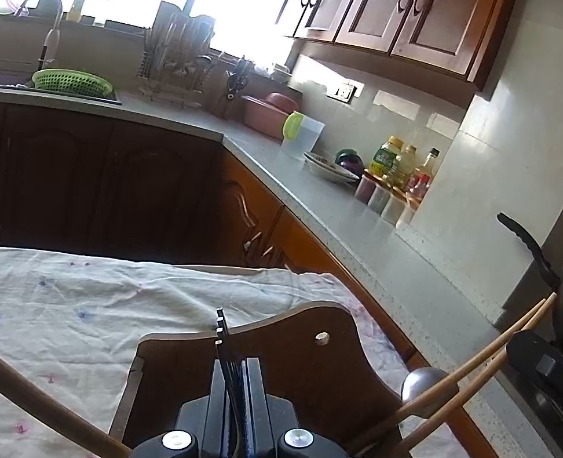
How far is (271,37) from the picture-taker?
178.1 cm

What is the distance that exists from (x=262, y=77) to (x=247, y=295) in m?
1.54

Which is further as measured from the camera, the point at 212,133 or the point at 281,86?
the point at 281,86

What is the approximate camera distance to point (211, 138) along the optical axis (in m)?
1.21

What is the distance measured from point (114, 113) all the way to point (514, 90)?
3.714 feet

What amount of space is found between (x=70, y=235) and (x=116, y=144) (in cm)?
37.0

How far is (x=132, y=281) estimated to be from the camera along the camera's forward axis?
0.38 m

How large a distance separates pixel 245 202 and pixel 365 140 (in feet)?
2.40

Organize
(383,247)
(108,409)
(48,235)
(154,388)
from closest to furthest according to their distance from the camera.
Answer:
(154,388), (108,409), (383,247), (48,235)

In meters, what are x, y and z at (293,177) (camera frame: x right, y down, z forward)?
(0.036, -0.149, 1.047)

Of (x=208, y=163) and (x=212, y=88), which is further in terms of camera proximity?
(x=212, y=88)

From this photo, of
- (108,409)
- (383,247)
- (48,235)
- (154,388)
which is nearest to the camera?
(154,388)

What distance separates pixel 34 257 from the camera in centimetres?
33.8

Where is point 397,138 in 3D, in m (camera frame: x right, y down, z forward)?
(0.463, -0.364, 1.352)

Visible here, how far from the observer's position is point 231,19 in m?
1.64

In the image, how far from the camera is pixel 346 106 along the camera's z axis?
165.7cm

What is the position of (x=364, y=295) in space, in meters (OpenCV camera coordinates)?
(0.144, 0.112, 0.605)

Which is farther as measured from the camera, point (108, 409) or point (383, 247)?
point (383, 247)

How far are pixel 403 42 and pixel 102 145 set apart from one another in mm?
1017

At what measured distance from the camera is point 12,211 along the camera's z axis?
3.171 feet

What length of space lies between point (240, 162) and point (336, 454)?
1082mm

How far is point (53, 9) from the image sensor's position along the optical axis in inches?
44.63

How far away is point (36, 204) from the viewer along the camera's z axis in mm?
1003
